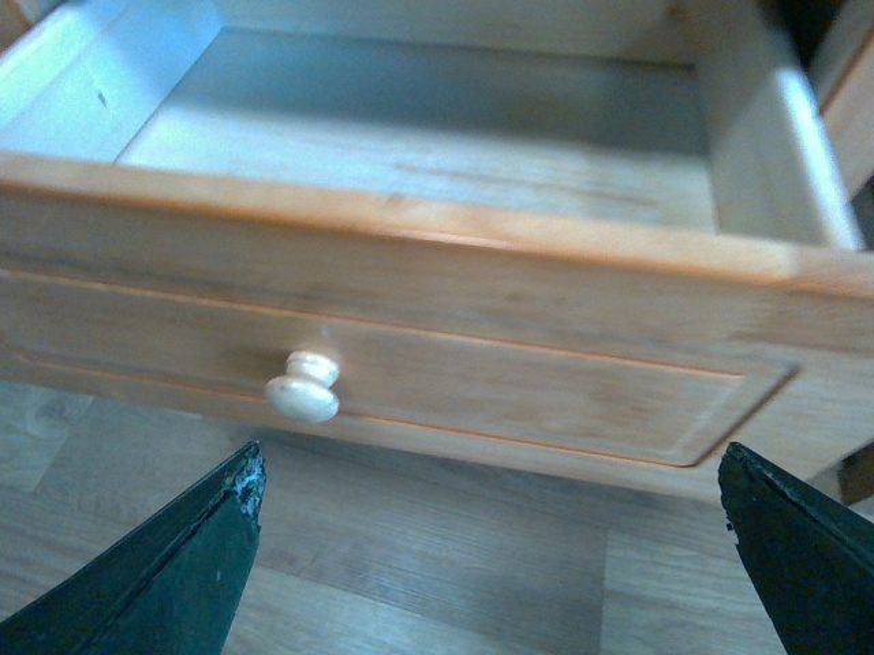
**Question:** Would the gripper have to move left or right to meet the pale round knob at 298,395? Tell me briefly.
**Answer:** My answer: left.

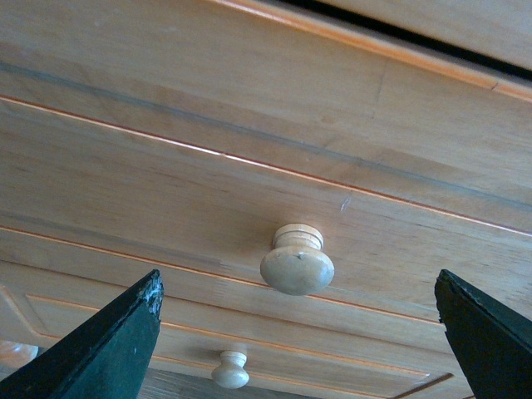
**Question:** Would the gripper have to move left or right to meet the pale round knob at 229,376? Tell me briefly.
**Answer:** My answer: left.

